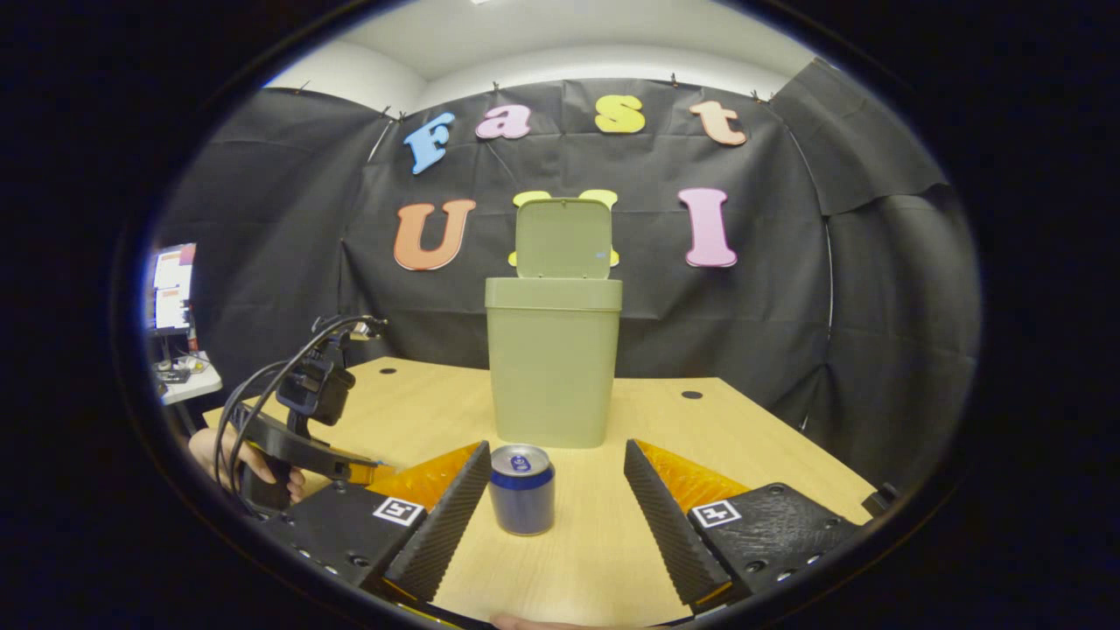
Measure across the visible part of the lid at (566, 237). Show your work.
True size ~ 19.1 cm
Opposite edges: (515, 237), (611, 238)
Apparent size = sqrt((611 - 515)**2 + (238 - 237)**2) = 96 px
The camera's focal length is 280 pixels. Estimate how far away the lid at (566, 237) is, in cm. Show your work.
Distance from the camera = focal length * true size / apparent size = 280 * 19.1 / 96 = 55.7 cm
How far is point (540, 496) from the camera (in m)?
0.204
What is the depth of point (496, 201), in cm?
87.5
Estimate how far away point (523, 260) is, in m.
0.541
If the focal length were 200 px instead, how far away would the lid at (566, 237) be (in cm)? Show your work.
Distance from the camera = focal length * true size / apparent size = 200 * 19.1 / 96 = 39.8 cm
